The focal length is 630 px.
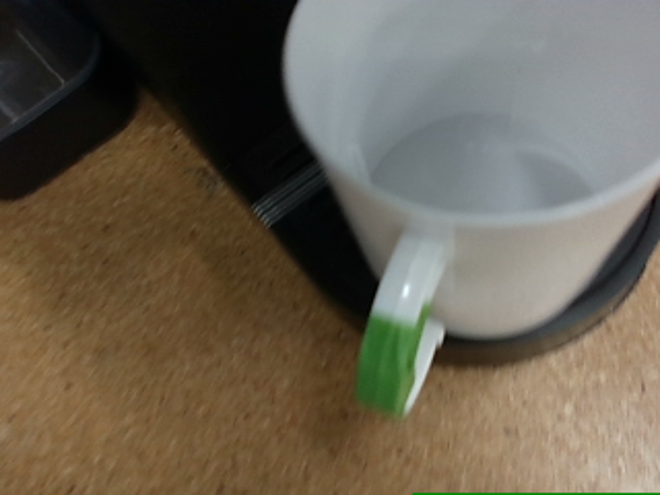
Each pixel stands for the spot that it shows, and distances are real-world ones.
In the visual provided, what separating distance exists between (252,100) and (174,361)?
0.092 meters

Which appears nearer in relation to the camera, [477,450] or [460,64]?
[460,64]

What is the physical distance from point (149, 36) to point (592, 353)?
6.09 inches

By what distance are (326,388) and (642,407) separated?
0.094 meters

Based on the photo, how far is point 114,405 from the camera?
213mm

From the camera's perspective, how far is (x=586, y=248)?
0.118 metres

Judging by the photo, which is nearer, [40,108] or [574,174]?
[574,174]

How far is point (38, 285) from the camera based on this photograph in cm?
23.5

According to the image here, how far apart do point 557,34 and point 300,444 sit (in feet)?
0.451

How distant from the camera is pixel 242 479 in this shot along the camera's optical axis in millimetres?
197

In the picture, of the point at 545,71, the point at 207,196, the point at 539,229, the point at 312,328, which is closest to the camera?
the point at 539,229

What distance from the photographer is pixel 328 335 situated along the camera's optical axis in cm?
21.0

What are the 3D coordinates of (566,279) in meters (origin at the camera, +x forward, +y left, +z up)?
(0.136, -0.048, -0.007)

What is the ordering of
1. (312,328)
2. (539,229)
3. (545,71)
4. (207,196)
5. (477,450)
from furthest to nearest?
1. (207,196)
2. (312,328)
3. (477,450)
4. (545,71)
5. (539,229)

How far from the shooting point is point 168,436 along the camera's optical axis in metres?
0.206

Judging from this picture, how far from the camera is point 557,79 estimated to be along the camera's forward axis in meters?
0.161

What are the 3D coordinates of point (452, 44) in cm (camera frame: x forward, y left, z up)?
(15.9, -2.8, 5.1)

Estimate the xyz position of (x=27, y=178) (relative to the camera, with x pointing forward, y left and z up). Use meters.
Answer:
(0.246, 0.120, 0.026)

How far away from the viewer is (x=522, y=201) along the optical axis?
17.5cm

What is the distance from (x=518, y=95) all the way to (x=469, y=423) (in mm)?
97

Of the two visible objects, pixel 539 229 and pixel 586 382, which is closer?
pixel 539 229

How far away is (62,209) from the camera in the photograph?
24.7 cm

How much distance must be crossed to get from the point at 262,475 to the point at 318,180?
0.306 ft
